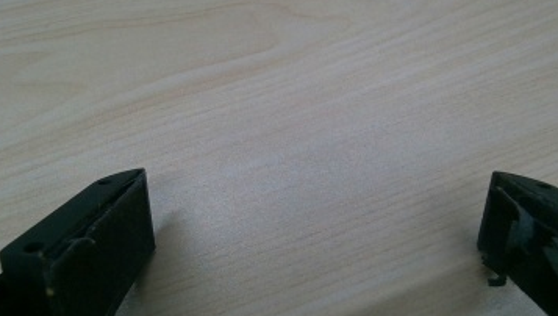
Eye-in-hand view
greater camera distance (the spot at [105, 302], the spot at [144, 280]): spot at [144, 280]
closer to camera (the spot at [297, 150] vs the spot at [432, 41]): spot at [297, 150]
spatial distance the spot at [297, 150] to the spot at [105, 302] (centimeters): 7.0
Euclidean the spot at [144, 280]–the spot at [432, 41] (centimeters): 13.5
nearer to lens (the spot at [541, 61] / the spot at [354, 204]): spot at [354, 204]
